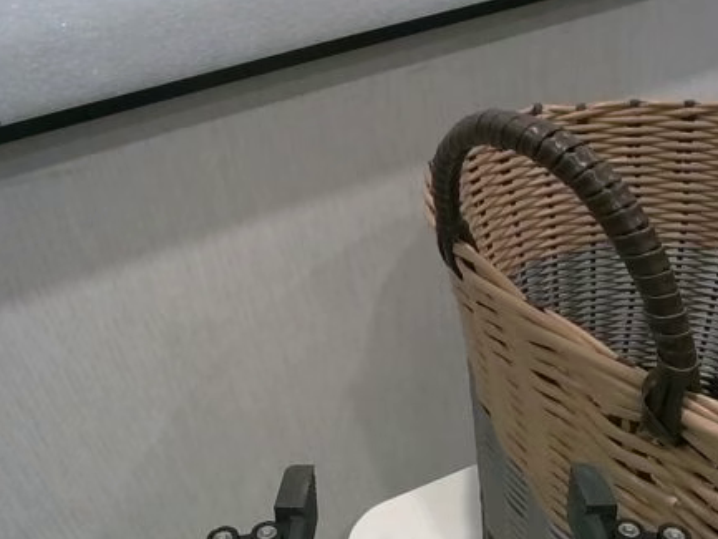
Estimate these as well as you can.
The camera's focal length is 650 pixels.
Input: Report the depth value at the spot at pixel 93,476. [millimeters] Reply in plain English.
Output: Seen from the camera, the spot at pixel 93,476 lies at a depth of 586 mm.
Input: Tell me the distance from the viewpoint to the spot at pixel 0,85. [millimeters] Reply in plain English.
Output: The estimated depth of the spot at pixel 0,85 from the camera is 441 mm.
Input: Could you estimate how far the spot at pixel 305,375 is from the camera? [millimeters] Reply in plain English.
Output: From the viewpoint of this photo, the spot at pixel 305,375 is 634 mm away.
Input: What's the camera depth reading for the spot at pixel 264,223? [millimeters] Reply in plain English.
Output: The scene depth at the spot at pixel 264,223 is 563 mm.
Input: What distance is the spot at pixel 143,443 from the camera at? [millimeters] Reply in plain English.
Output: The distance from the camera to the spot at pixel 143,443 is 593 mm.
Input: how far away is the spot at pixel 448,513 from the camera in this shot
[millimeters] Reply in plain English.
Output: The camera is separated from the spot at pixel 448,513 by 575 mm.
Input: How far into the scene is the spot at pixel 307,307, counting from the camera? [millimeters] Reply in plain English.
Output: The camera's distance to the spot at pixel 307,307 comes out to 608 mm.
